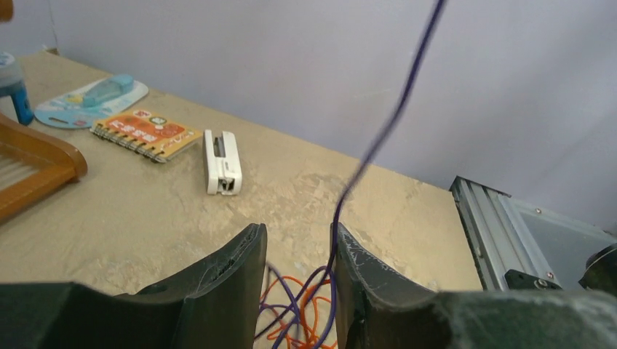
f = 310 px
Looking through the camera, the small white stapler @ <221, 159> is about 0.36 meters away.
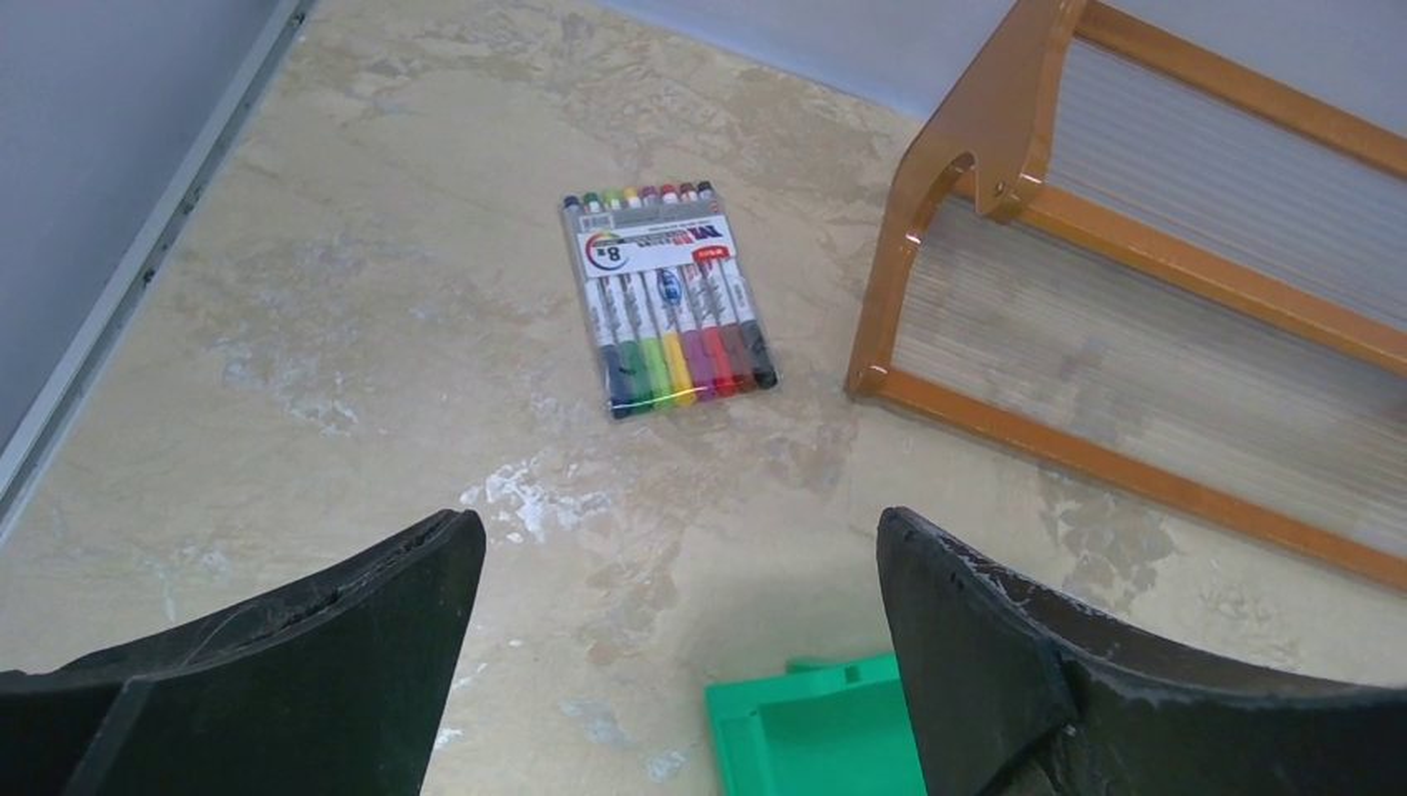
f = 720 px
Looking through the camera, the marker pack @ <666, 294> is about 0.42 meters away.
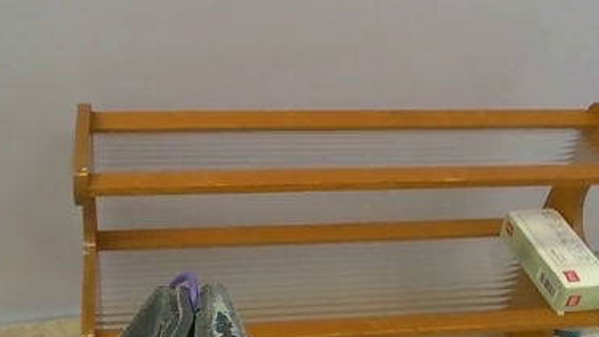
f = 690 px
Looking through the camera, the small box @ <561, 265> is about 0.63 meters away.
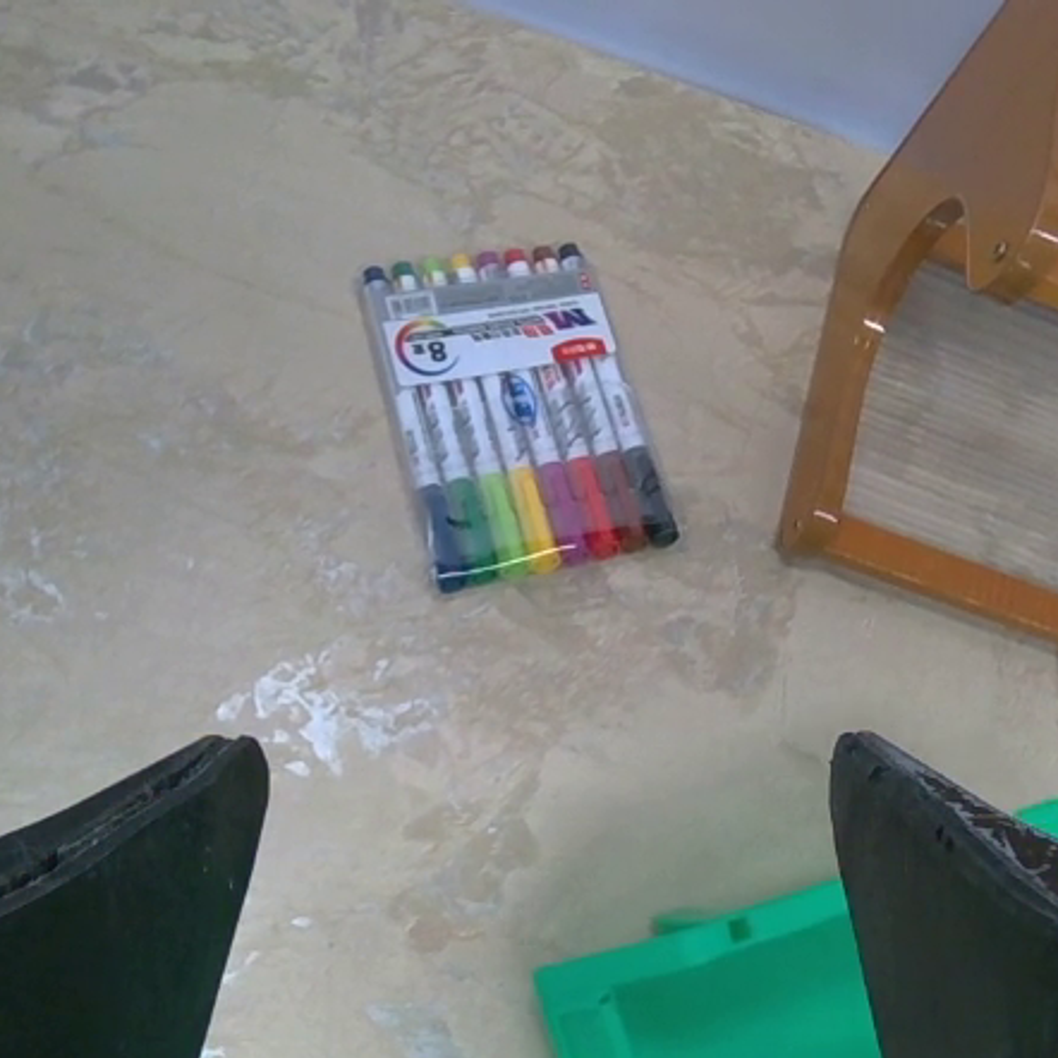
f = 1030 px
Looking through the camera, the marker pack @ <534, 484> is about 0.41 meters away.
